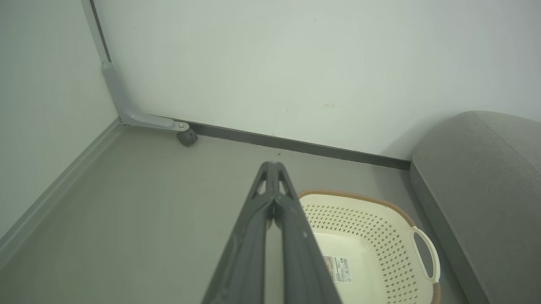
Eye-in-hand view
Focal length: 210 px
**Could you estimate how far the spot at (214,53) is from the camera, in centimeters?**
54.7

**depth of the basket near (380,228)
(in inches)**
20.4

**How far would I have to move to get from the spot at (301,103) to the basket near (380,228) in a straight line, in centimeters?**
41.3

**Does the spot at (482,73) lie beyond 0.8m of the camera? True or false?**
false

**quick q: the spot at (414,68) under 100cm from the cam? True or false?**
true

